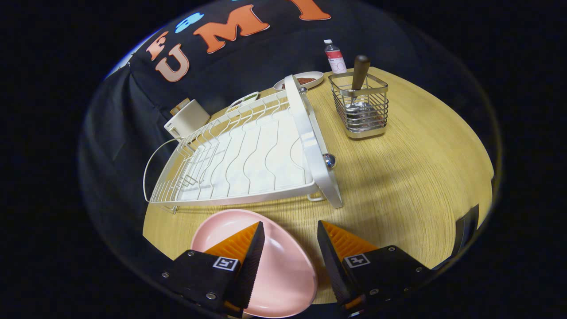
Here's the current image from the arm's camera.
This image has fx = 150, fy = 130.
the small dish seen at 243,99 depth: 56.8 centimeters
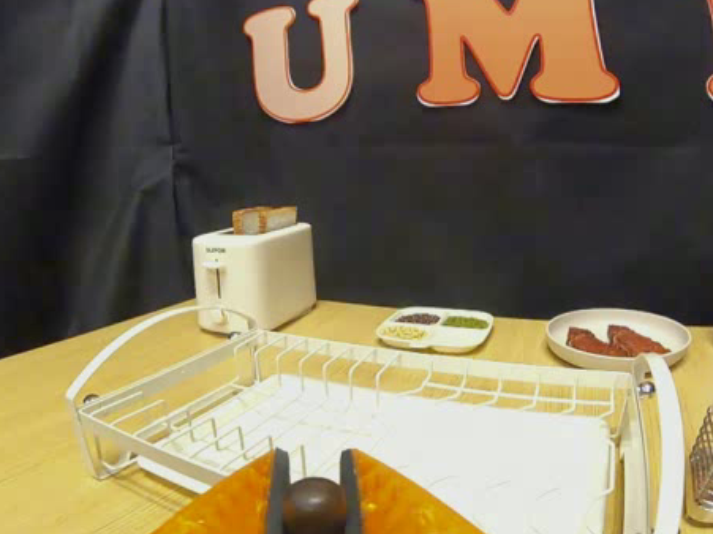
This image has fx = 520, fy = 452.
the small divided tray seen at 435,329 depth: 72.0 centimeters
